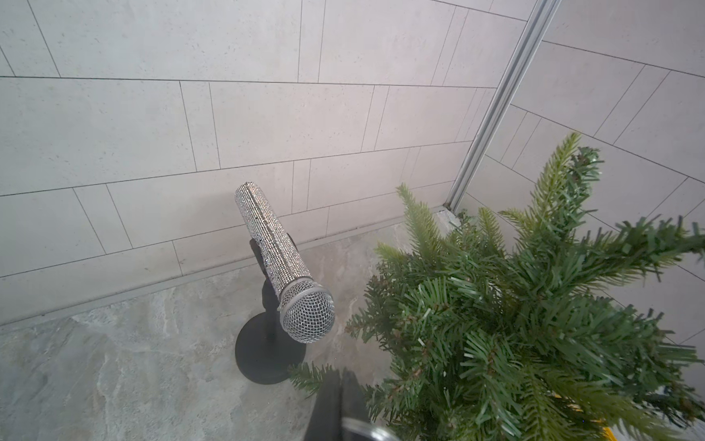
### Range to point (607, 2)? Give it in inches. Leave out the unit.
21.5

### Point (144, 284) closer than point (438, 424)? Write 1 for yes and 0 for no.
0

### Report the depth value at point (34, 168). Give it in inches. Leave out the unit.
13.3

### how far away is point (185, 392) from the camera in this shot
Give it in inches. Leave out the unit.
14.4

### What is the depth value of point (420, 320)? Give it in inches. Leave out the unit.
7.9

